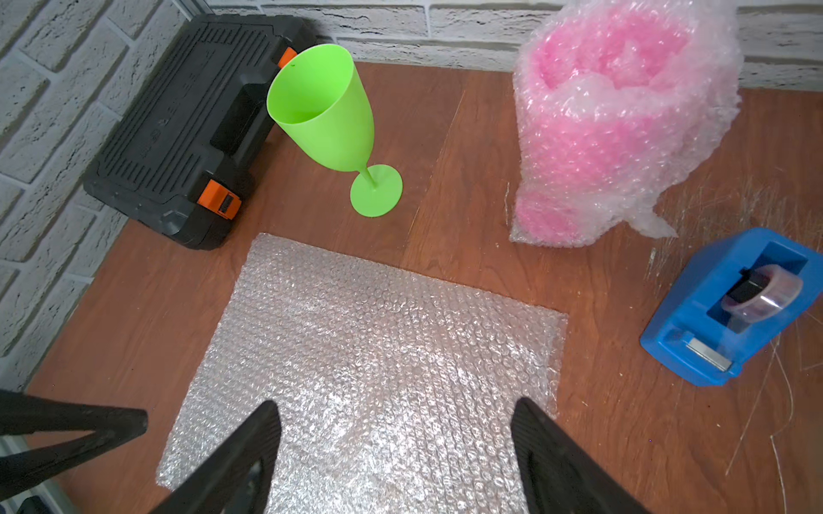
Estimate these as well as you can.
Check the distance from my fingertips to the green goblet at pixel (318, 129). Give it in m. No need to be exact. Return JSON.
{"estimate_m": 0.22}

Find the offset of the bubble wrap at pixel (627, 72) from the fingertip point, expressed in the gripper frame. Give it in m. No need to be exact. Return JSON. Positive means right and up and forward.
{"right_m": 0.13, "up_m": 0.10, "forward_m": 0.14}

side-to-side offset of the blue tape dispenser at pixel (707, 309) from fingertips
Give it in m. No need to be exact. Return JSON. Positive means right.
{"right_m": 0.24}

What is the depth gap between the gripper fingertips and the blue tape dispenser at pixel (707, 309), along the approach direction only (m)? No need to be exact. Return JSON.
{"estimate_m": 0.12}

